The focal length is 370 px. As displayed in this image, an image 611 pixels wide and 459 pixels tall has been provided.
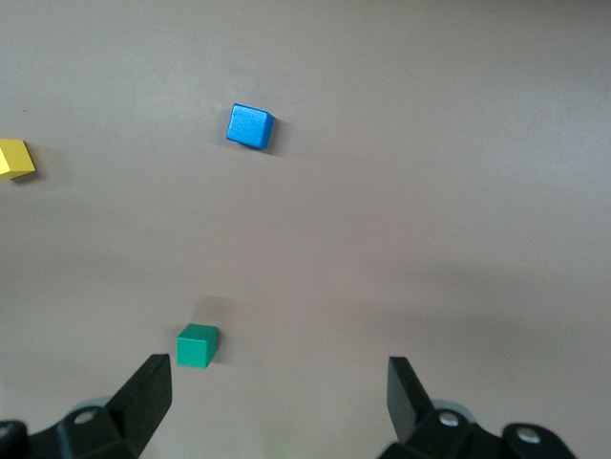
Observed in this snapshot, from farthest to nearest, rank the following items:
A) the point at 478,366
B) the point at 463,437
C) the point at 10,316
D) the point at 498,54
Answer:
the point at 10,316
the point at 478,366
the point at 498,54
the point at 463,437

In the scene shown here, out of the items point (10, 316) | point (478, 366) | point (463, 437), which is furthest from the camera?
point (10, 316)

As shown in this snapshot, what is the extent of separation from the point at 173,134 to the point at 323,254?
29.4 centimetres

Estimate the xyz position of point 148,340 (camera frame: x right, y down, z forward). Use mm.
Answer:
(-273, 188, 630)

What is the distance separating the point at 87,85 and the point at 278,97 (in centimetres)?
29.2

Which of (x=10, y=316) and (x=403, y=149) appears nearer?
(x=403, y=149)

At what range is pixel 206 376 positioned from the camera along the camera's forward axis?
0.636 metres

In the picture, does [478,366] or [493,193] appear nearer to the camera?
[493,193]

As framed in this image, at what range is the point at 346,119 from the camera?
53.9 cm

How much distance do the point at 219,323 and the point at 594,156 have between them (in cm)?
62.4

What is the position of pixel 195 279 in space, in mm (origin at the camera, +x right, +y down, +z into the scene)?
(-184, 79, 603)

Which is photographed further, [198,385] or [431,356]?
[198,385]

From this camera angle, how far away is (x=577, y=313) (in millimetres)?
570

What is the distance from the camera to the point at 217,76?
1.770 ft

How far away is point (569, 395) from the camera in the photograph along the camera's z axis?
596mm

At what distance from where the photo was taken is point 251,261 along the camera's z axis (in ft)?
1.937

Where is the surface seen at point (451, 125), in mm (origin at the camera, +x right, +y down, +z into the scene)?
(206, -152, 531)

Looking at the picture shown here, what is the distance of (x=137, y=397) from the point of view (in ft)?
0.393

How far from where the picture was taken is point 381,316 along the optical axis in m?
0.593

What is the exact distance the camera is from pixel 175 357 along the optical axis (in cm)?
63.1

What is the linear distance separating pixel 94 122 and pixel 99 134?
1.8 cm

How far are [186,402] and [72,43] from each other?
605 mm

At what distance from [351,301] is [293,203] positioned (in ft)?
0.598
